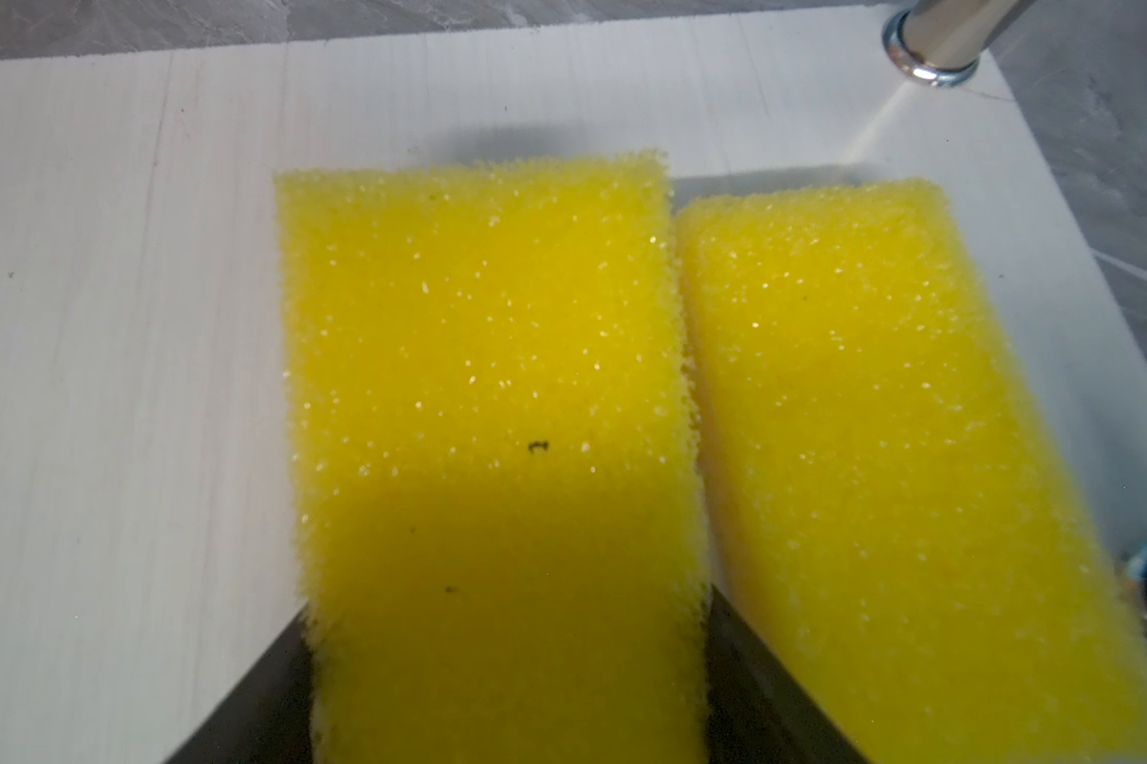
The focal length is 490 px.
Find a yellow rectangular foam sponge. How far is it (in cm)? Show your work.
Pixel: (486, 358)
Edge pixels: (294, 487), (694, 464)
Apparent size = √((694 - 294)² + (487 - 464)²) = 401 px
True size ≈ 6.5 cm
Depth = focal length · true size / apparent size = 490 · 6.5 / 401 = 7.9 cm
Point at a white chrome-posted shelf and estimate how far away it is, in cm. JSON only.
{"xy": [67, 284], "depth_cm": 13.1}
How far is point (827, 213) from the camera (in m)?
0.119
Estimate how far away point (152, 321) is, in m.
0.128
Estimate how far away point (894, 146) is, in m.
0.152
